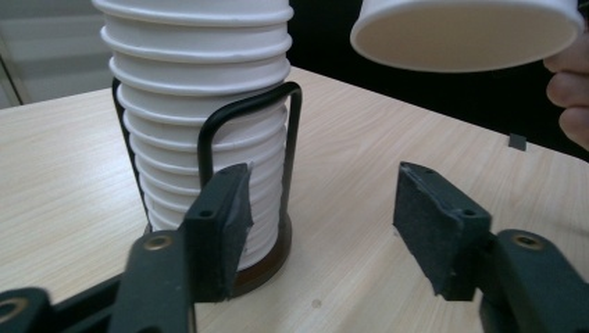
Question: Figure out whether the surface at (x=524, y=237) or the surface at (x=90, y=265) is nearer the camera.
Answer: surface at (x=524, y=237)

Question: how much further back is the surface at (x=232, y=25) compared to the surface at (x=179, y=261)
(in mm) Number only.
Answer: 51

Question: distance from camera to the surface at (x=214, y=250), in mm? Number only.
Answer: 75

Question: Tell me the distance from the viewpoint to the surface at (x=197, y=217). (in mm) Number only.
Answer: 74

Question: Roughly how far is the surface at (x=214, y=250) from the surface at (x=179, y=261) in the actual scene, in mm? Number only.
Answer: 12

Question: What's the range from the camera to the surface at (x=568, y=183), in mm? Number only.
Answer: 330

